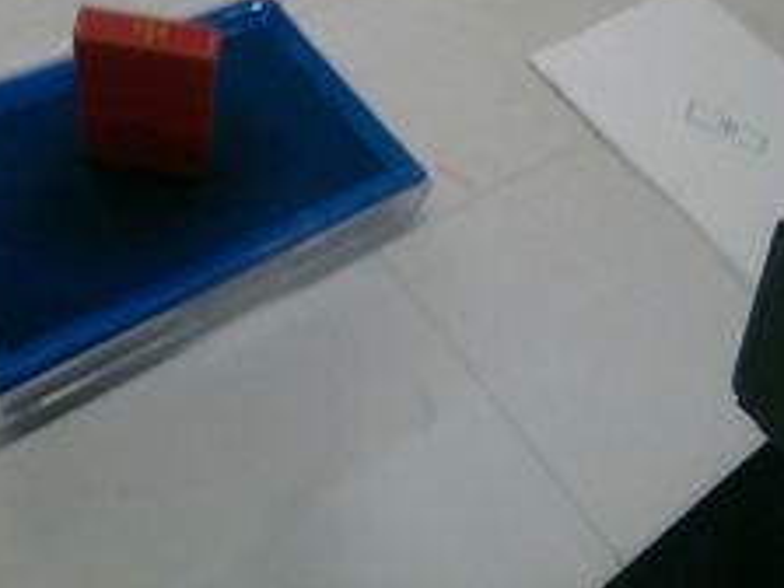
Prompt: If this scene were split into depth-ordered layers for compositing, would the layer for the white card at <726, 127> sit below the layer for the red block at <145, 57>?
Response: Yes

Prompt: If the camera fired its flash, would the white card at <726, 127> catch more of that light than the red block at <145, 57>?
Response: No

Prompt: To nest the red block at <145, 57> onto the white card at <726, 127>, which horizontal direction must the red block at <145, 57> move as the camera sees it: left or right?
Response: Right

Prompt: If x runs from the photo's left edge rightward, is the red block at <145, 57>'s x minus the white card at <726, 127>'s x positive?
Response: No

